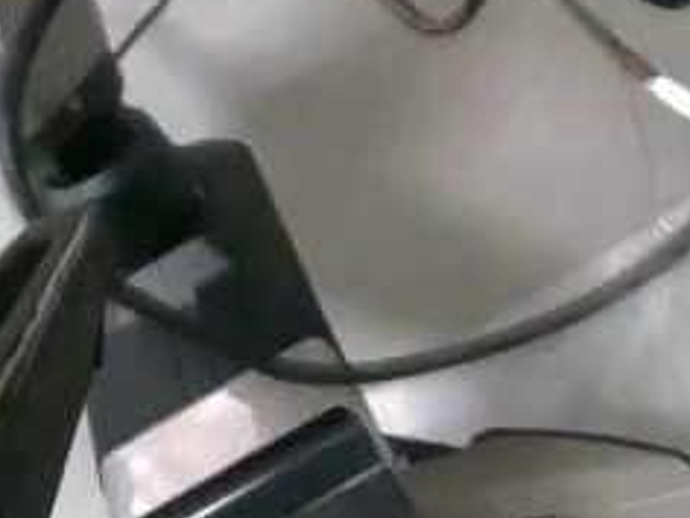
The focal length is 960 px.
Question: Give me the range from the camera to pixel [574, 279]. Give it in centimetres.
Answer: Roughly 101.6 cm.

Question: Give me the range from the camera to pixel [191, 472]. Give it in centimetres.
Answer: Roughly 48.9 cm.

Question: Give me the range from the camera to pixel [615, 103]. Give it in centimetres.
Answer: Roughly 88.7 cm.

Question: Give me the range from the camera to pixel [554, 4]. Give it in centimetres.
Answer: Roughly 79.4 cm.

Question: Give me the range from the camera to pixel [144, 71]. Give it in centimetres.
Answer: Roughly 74.1 cm.

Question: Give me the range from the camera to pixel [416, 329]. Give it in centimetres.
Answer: Roughly 102.8 cm.

